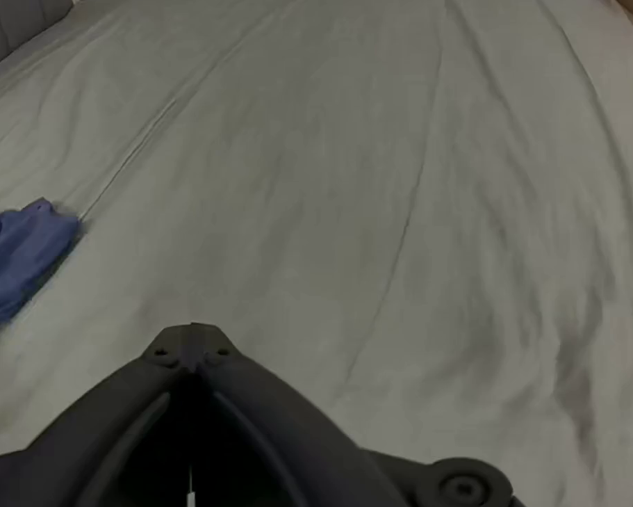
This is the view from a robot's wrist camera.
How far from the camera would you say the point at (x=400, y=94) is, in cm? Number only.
40.7
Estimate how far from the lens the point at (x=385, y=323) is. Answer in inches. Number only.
10.0
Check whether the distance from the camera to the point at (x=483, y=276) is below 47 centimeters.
yes
